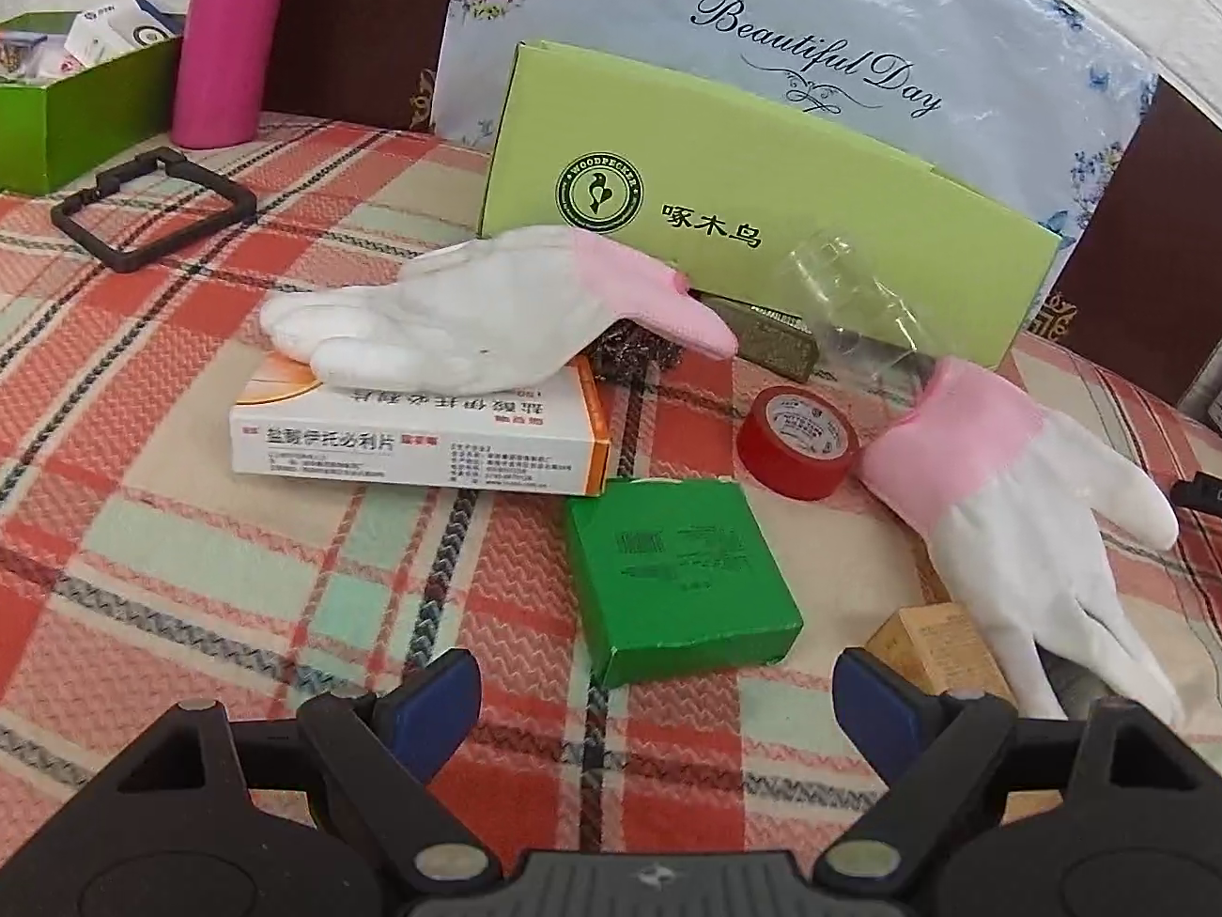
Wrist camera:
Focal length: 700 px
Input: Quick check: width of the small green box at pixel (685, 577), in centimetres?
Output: 6.3 cm or so.
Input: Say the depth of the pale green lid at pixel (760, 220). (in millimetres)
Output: Roughly 288 mm from the viewpoint.
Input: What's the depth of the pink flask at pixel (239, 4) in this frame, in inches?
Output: 11.6 in, roughly.
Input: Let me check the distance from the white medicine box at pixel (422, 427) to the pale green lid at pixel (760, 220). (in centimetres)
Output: About 17.9 cm, straight-line.
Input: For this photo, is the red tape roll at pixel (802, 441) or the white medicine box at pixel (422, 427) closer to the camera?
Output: The white medicine box is the nearer one.
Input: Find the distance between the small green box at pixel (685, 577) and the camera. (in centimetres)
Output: 20.2 cm from the camera.
